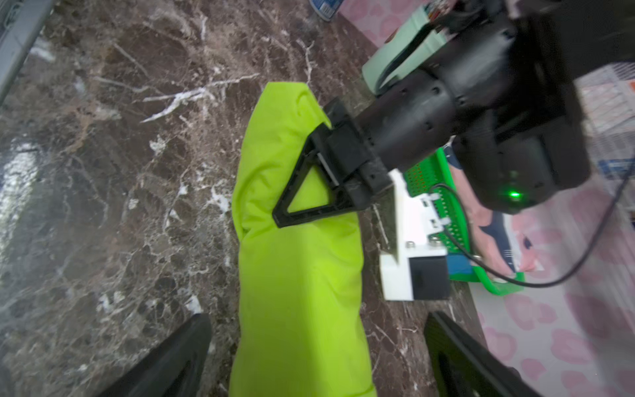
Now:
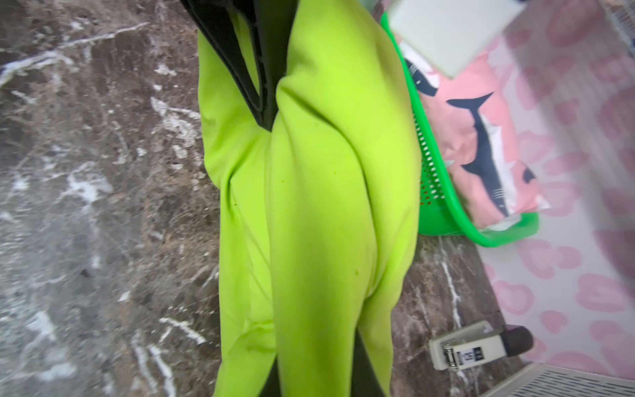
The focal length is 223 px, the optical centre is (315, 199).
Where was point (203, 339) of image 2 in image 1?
hidden
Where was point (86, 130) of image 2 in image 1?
[222, 153]
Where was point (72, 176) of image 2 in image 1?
[213, 189]
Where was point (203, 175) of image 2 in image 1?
hidden
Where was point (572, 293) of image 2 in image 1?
[548, 345]
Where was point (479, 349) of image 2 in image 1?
hidden
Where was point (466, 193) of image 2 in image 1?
[482, 249]
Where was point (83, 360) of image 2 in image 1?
[219, 341]
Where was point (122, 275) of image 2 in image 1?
hidden
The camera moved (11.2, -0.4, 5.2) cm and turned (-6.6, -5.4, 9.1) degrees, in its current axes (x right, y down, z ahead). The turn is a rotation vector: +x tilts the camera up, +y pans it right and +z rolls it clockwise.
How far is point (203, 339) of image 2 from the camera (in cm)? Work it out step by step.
Same point in image 1: hidden, so can't triangulate
Depth by eye ~ 18.4 cm
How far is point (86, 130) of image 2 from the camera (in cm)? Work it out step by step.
Same point in image 1: (222, 153)
Lens distortion: small
Without the rotation = (222, 153) rotated by (6.6, 5.4, -9.1) degrees = (236, 141)
Shift in x = 236 - 86 = 150 px
Pixels from centre = 236 - 315 = -79 px
Depth = (focal length * move right - pixels from centre * move ahead) / shift = (223 * 11.2 - (-79) * 5.2) / 150 = (2497.6 - (-410.8)) / 150 = 2908.4 / 150 = 19.4 cm
